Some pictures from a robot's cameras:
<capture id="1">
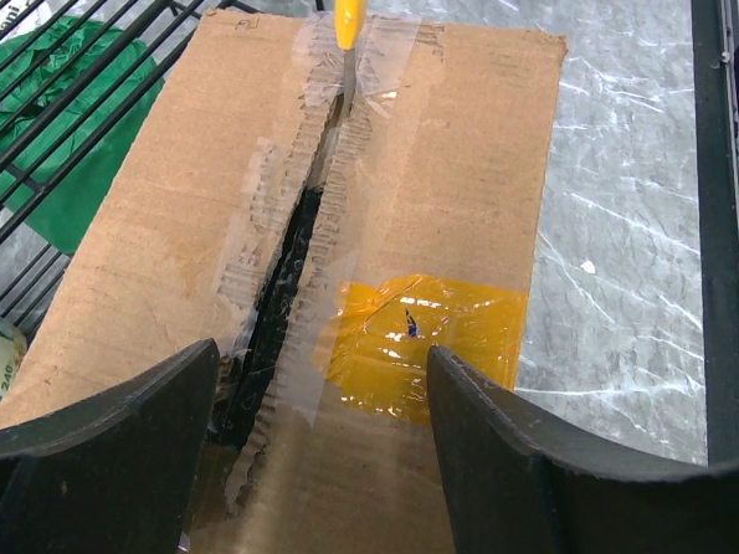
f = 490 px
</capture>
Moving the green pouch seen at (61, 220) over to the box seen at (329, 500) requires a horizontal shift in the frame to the right.
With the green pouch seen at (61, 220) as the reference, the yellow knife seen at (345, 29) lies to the right in the picture.
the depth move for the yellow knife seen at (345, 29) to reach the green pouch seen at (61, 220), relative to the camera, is farther
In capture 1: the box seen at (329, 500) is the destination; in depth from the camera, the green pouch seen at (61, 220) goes closer
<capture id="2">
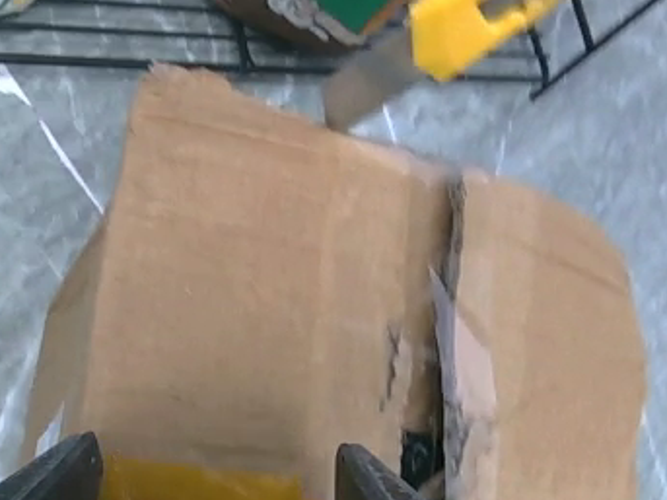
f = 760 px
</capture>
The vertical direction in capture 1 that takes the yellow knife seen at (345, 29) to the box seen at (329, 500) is down.
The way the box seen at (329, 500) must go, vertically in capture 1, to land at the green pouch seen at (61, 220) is up.
